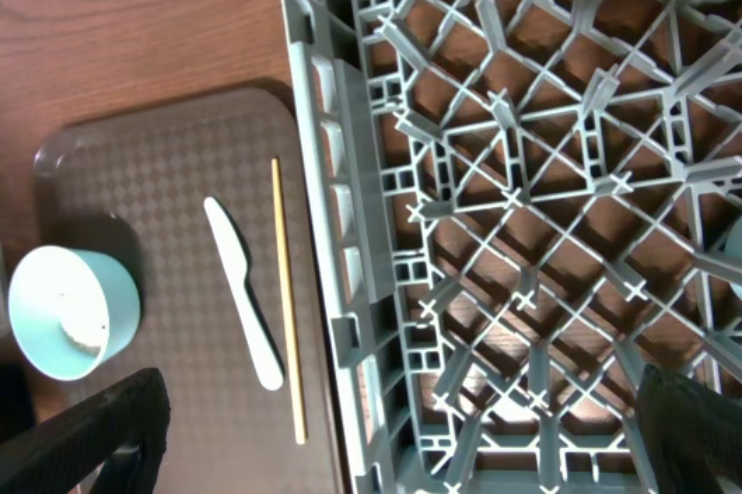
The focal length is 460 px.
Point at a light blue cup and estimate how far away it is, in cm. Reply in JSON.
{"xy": [56, 270], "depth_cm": 41.3}
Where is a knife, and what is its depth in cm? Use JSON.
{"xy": [268, 368], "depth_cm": 38.5}
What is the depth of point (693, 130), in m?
0.28
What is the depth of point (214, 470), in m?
0.41
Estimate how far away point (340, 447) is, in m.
0.38
